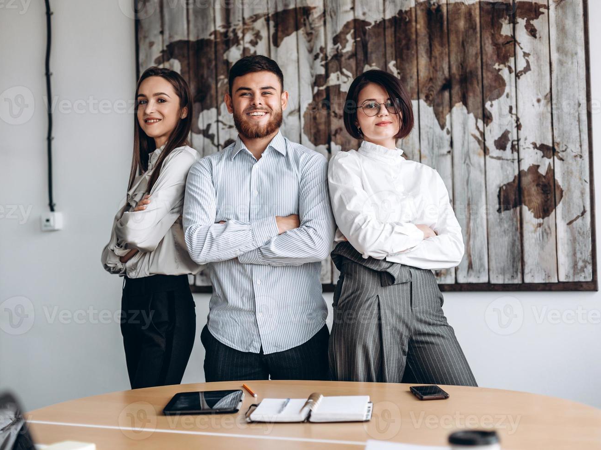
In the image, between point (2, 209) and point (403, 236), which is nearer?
point (403, 236)

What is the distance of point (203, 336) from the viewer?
1928 mm

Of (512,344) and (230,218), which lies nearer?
(230,218)

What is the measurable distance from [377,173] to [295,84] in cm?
92

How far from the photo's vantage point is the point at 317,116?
2550 millimetres

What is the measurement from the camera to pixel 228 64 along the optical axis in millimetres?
2686

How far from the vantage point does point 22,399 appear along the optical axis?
3.07 metres

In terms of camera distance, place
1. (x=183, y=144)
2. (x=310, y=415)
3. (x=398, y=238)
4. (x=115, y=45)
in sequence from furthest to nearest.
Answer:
(x=115, y=45) → (x=183, y=144) → (x=398, y=238) → (x=310, y=415)

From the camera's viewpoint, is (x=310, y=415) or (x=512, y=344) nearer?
(x=310, y=415)

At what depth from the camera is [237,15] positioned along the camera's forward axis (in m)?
2.67

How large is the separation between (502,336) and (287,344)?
3.57 ft

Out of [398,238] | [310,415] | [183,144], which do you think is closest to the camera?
[310,415]

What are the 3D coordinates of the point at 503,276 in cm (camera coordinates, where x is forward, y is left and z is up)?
(235, -88, -22)

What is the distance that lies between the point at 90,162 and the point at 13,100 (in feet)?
2.14

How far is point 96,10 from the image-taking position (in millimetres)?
2917

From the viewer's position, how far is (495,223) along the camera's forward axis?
236 centimetres

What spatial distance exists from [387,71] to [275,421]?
1798 mm

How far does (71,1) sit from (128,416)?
2.55 metres

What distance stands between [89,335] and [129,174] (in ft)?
2.99

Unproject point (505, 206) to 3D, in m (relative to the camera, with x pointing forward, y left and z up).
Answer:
(2.35, -0.89, 0.08)

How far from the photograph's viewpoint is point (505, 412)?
4.02 ft

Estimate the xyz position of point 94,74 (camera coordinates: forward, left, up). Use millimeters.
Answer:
(2921, 1125, 822)

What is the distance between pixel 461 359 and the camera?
1.71m
